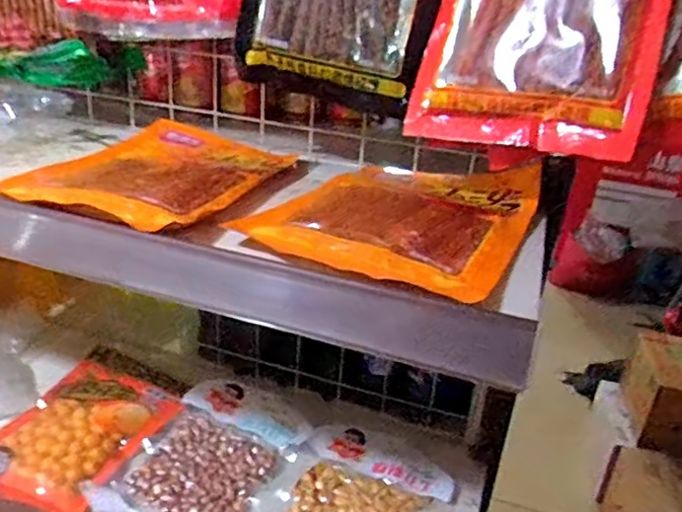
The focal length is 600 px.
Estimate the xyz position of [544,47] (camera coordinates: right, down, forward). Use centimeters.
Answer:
(16.5, -16.9, 48.7)

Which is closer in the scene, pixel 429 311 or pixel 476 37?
pixel 429 311

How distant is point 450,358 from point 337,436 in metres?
0.427

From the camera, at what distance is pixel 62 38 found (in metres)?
0.674

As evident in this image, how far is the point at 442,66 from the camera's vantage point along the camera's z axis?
21.23 inches

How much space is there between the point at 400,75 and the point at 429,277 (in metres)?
0.259

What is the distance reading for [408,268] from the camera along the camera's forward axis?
41.2 cm

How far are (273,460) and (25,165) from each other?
0.418 meters

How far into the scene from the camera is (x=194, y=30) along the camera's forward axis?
61.5 cm

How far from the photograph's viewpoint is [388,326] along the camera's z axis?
14.45 inches

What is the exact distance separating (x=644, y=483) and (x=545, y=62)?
1.520 metres

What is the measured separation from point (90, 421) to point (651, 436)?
6.194ft

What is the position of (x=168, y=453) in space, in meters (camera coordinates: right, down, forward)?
(-0.201, 0.230, 0.686)

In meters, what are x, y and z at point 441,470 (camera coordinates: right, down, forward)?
(0.120, 0.255, 0.704)

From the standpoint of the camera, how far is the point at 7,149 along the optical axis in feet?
2.123

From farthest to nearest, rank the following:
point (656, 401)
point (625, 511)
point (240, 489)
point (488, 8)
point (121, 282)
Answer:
1. point (656, 401)
2. point (625, 511)
3. point (240, 489)
4. point (488, 8)
5. point (121, 282)

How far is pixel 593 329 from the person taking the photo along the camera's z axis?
8.706 feet

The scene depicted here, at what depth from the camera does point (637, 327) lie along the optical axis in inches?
101.43

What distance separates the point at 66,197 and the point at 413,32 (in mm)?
346

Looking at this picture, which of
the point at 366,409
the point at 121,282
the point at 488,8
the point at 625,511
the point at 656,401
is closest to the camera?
the point at 121,282

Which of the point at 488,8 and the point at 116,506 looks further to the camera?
the point at 116,506

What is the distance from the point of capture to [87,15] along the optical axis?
2.166 ft

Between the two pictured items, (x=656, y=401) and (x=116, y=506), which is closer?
(x=116, y=506)
